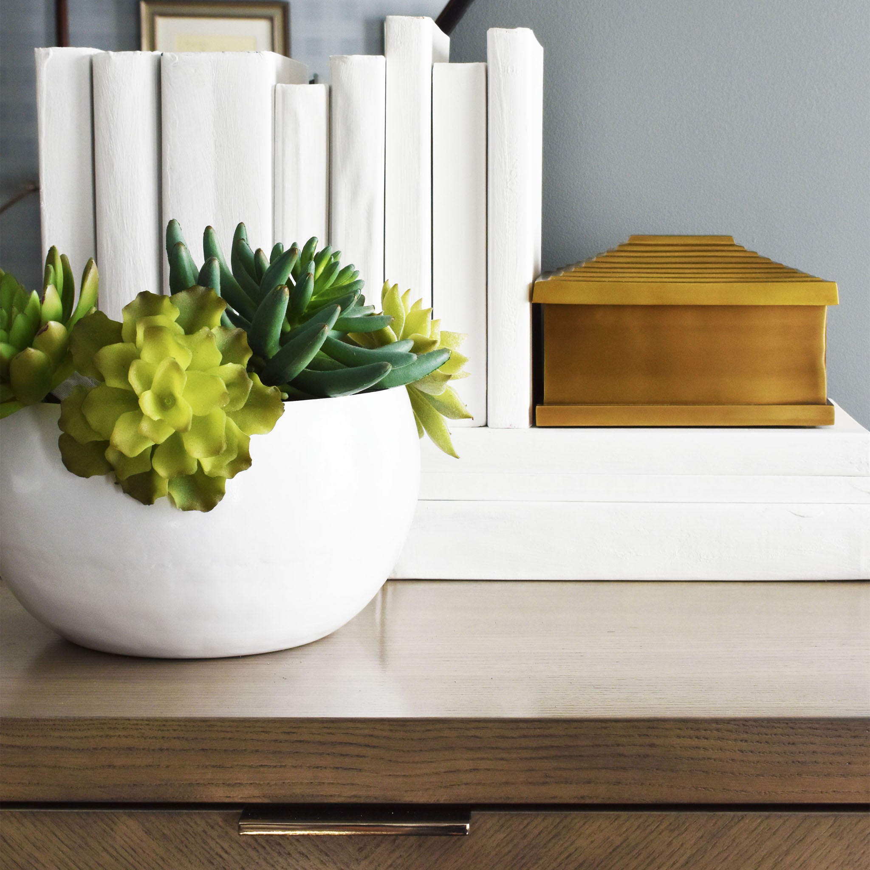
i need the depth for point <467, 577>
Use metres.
0.792 m

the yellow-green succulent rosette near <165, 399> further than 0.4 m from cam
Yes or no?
yes

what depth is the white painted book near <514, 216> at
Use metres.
0.791 m

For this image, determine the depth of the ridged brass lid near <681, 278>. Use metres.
0.785 m

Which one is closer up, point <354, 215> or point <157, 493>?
point <157, 493>

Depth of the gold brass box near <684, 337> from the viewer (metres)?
0.791 m

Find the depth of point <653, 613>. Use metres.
0.736 m

